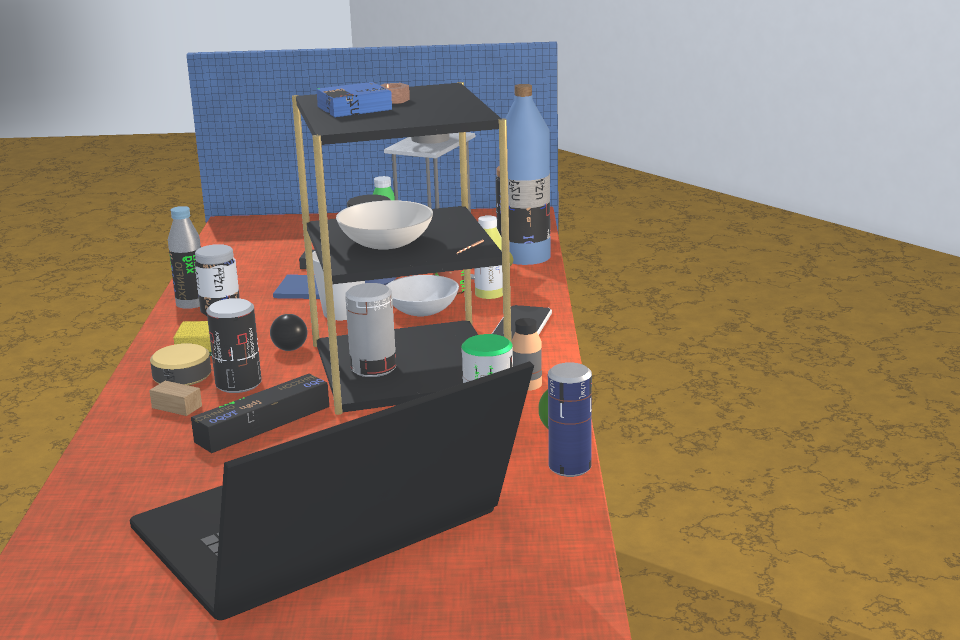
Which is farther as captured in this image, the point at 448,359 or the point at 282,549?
the point at 448,359

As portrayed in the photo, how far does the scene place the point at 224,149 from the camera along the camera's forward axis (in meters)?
2.558

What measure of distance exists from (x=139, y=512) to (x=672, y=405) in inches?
85.13

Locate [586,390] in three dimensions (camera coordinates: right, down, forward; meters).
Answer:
(0.128, 0.084, 1.543)

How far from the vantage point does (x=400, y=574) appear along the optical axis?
55.04 inches

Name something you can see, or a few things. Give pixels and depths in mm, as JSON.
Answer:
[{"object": "box", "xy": [354, 99], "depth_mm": 1709}, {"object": "bottle", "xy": [528, 349], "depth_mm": 1790}]

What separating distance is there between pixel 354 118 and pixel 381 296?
25.6 cm

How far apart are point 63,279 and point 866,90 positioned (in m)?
2.933

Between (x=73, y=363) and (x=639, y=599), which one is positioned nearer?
(x=639, y=599)

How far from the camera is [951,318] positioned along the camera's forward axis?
13.087 feet

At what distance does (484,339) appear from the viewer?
167.8cm

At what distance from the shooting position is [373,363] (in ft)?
6.002

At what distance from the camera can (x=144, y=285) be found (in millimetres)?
4470

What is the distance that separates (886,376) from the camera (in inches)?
142.45

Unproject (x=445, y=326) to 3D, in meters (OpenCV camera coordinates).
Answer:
(-0.054, 0.010, 2.007)

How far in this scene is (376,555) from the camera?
1.424 metres

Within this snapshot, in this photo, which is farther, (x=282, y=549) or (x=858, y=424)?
(x=858, y=424)

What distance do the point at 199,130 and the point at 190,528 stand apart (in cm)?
125.0
